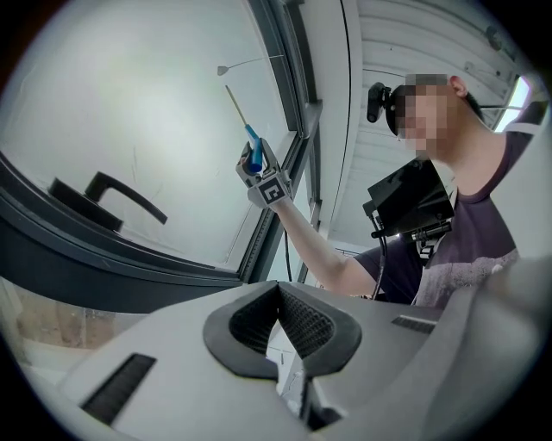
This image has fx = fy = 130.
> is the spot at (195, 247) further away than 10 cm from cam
Yes.
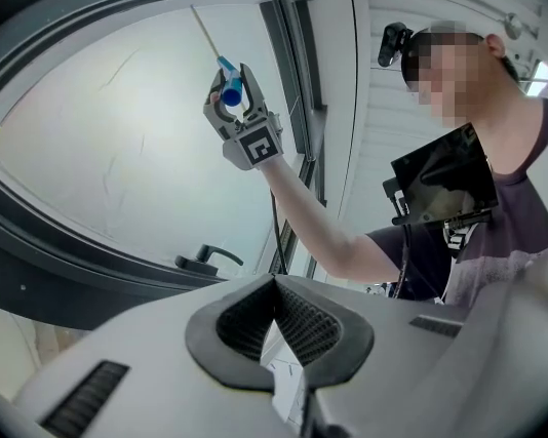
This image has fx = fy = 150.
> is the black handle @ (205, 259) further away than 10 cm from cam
Yes.
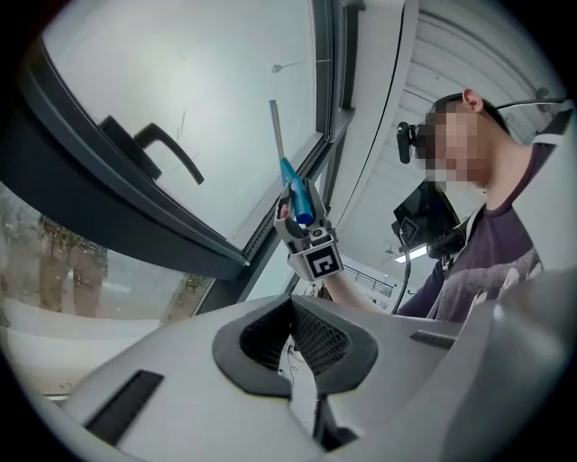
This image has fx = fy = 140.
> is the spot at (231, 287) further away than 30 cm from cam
Yes.
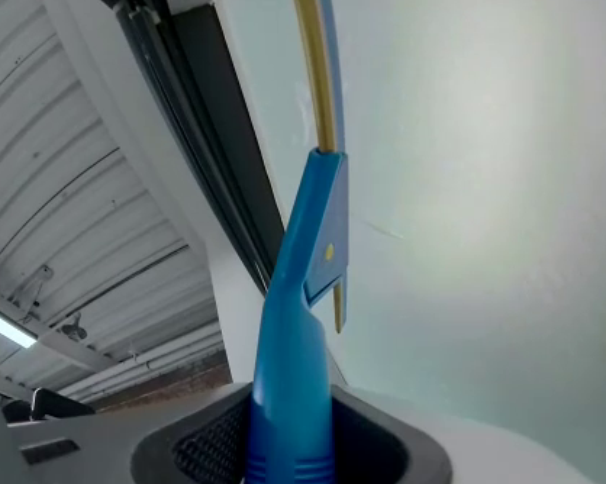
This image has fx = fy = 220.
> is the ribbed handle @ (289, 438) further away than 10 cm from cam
No.
